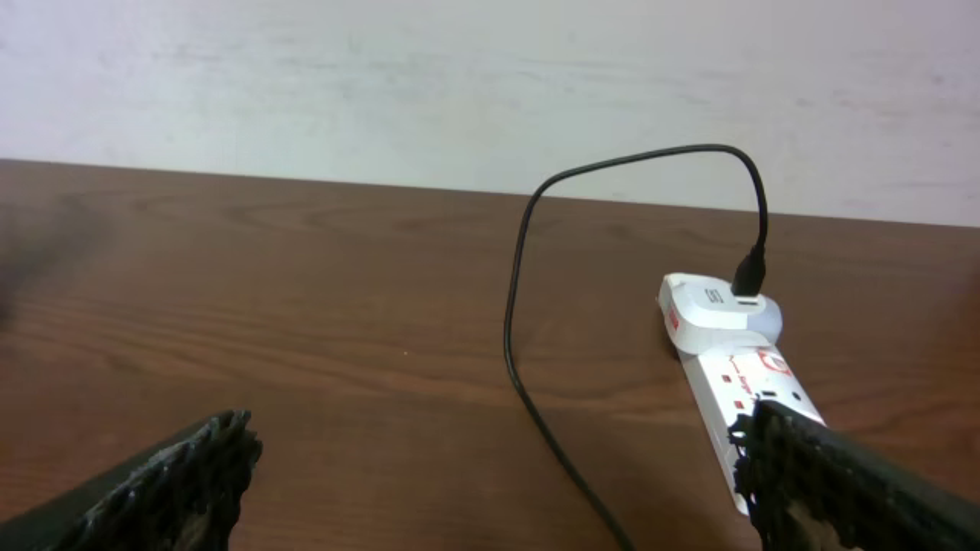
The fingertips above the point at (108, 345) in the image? No.
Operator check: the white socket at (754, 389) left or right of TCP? Right, judging by the image.
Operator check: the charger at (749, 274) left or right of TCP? Right, judging by the image.
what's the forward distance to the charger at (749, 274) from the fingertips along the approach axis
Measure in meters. Something like 0.236 m.
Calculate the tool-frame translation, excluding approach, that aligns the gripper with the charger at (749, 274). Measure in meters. It's 0.179 m to the right and 0.070 m down.
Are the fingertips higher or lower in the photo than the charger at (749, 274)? The fingertips are lower in the photo.
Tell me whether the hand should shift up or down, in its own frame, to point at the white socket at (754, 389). Go down.
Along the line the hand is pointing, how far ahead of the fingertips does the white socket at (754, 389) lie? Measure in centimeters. Roughly 16.7 cm.
